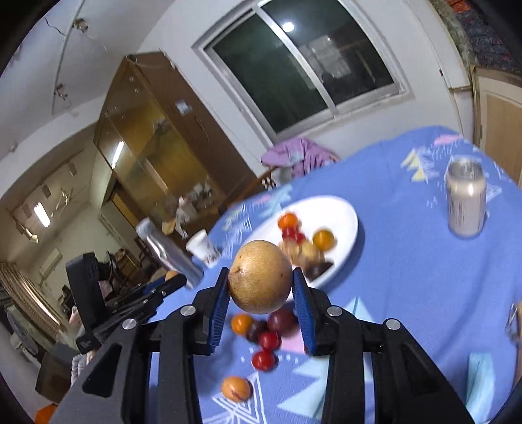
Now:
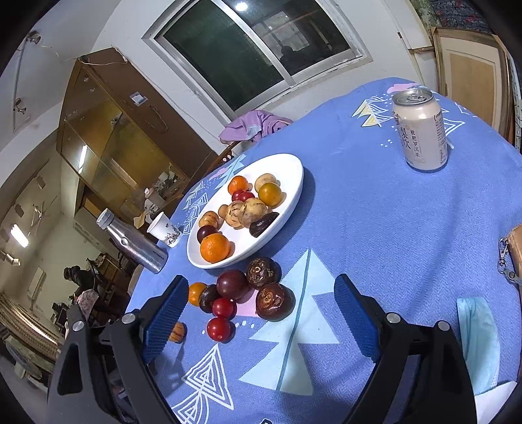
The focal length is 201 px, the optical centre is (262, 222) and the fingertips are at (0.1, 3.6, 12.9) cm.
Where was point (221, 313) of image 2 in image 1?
[267, 346]
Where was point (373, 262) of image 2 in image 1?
[409, 315]
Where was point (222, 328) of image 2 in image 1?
[267, 360]
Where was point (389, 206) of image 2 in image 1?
[429, 267]
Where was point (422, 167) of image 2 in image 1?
[461, 233]
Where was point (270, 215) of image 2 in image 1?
[325, 262]
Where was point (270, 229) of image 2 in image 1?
[326, 278]
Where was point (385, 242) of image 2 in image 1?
[422, 299]
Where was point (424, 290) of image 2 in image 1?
[447, 344]
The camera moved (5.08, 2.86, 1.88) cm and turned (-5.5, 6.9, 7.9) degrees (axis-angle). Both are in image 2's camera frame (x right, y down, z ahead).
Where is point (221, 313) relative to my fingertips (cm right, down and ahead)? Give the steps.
Same point in image 1: (267, 346)
Lens distortion: too large to triangulate
Estimated depth ≈ 22.8 cm
Right of the camera ≈ -5.1 cm
Down from the camera ≈ 11.4 cm
Offset = (right, down, depth) - fingertips = (-5.1, 11.4, 22.8) - (0.1, 3.6, 12.9) = (-5.2, 7.8, 9.9) cm
Would closing now pinch that exact spot? no
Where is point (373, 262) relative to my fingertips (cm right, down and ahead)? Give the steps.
Same point in image 1: (409, 315)
Lens distortion: too large to triangulate
Estimated depth ≈ 17.1 cm
Right of the camera ≈ 10.7 cm
Down from the camera ≈ 3.9 cm
Offset = (right, down, depth) - fingertips = (10.7, 3.9, 17.1) - (0.1, 3.6, 12.9) = (10.6, 0.3, 4.2) cm
Would closing now pinch that exact spot? no
